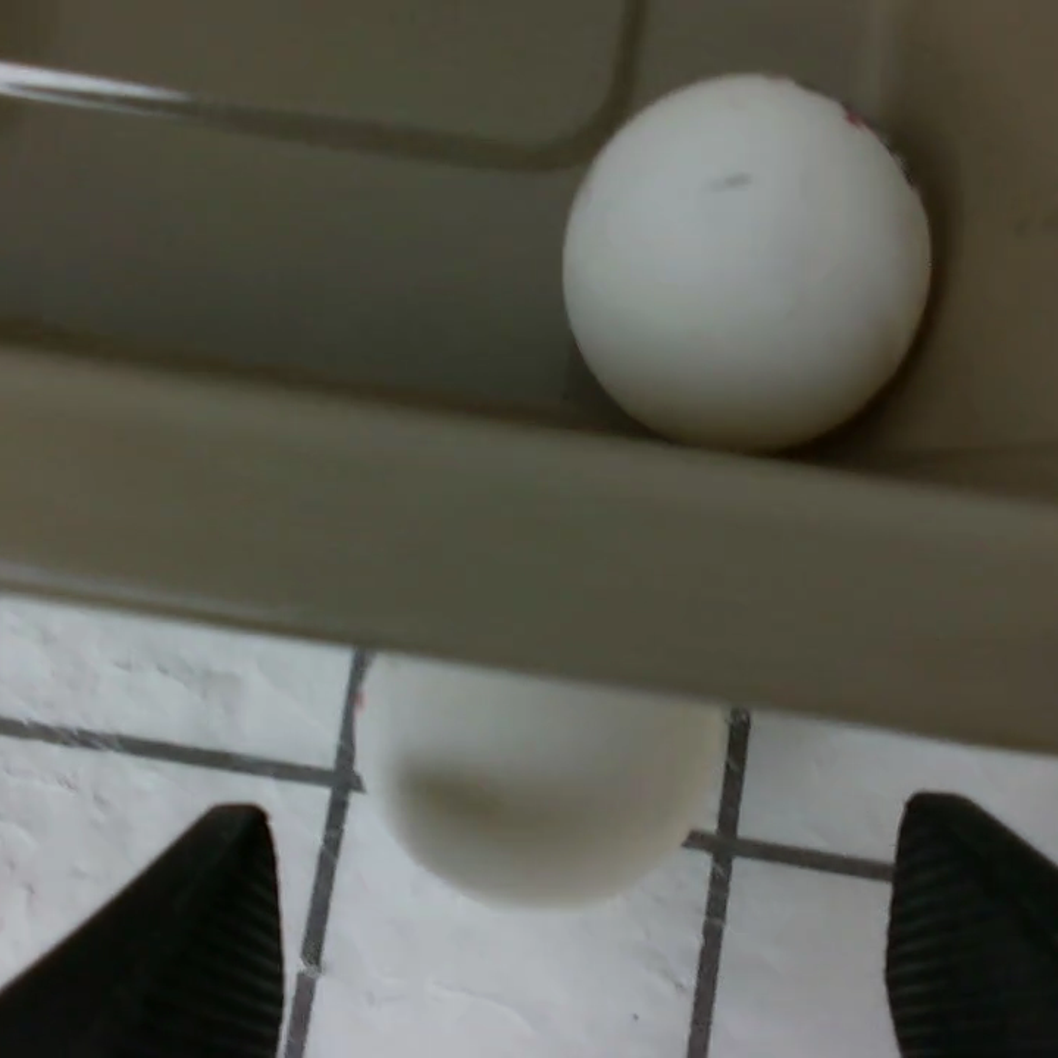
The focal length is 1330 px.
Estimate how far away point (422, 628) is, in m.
0.08
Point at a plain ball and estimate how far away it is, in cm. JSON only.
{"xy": [751, 225], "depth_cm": 13.5}
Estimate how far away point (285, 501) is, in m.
0.08
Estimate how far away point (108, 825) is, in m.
0.17
